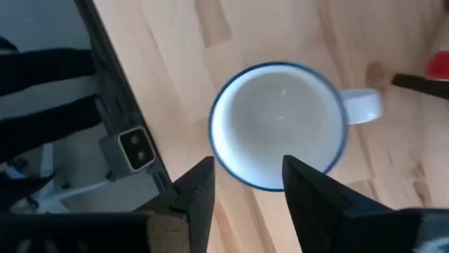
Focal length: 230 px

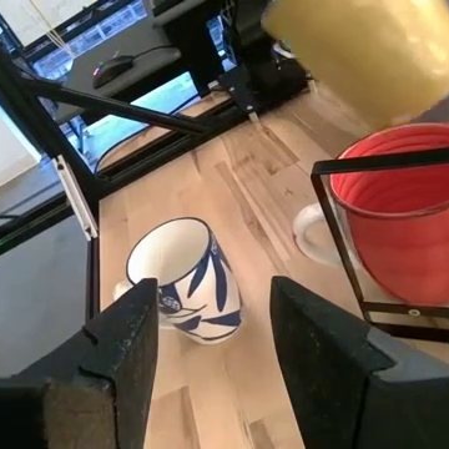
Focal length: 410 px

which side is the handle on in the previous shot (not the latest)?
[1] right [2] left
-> [1]
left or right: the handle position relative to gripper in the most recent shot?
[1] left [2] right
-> [2]
